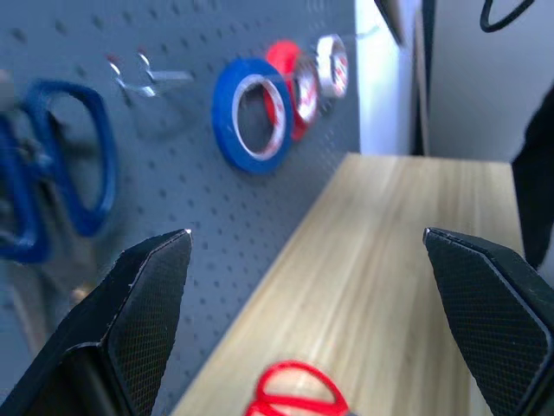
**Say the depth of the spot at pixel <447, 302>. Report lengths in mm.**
94

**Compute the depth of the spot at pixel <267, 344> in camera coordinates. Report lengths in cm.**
35.0

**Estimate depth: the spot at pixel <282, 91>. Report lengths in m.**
0.361

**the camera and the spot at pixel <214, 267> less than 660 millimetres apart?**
yep

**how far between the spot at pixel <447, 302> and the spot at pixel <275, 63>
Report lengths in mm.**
325

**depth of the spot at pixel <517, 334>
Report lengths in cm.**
6.5

